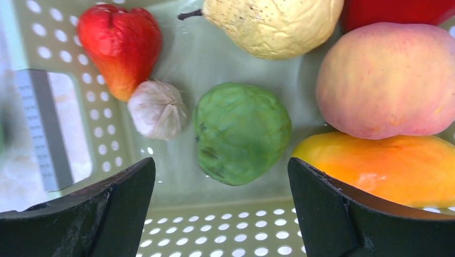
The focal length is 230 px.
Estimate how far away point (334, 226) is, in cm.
8.6
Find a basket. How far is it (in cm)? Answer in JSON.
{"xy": [241, 230], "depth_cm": 17.9}
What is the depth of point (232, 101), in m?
0.16
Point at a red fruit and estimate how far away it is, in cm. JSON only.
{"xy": [121, 48], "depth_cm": 16.3}
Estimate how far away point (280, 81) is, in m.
0.20
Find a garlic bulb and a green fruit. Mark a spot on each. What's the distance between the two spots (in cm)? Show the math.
Garlic bulb: at (159, 110), depth ~ 17.9 cm
Green fruit: at (241, 131), depth ~ 16.0 cm
Offset in the image plane ~ 6.5 cm
Depth offset = 17.9 - 16.0 = 1.9 cm
Straight-line distance = sqrt(offset in the image plane**2 + depth offset**2) = sqrt(6.5**2 + 1.9**2) = 6.8 cm
